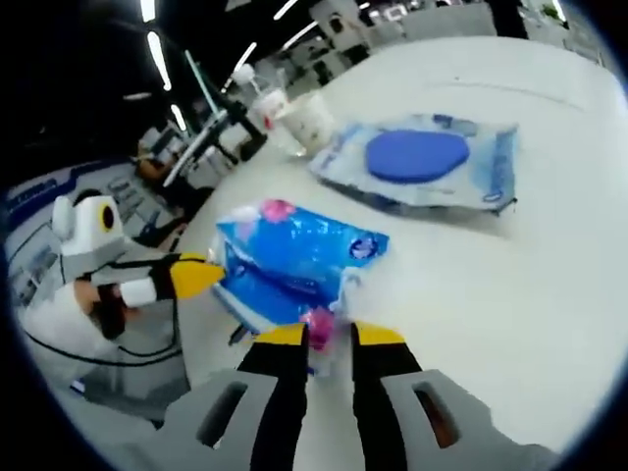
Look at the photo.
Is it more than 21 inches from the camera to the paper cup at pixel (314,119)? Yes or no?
no
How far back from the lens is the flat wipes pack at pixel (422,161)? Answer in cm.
15.3 centimetres
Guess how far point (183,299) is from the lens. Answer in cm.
28.5 centimetres
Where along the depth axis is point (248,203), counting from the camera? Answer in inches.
13.0 inches
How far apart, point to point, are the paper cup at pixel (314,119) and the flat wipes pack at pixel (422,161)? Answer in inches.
5.6 inches
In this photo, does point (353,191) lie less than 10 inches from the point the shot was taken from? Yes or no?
yes
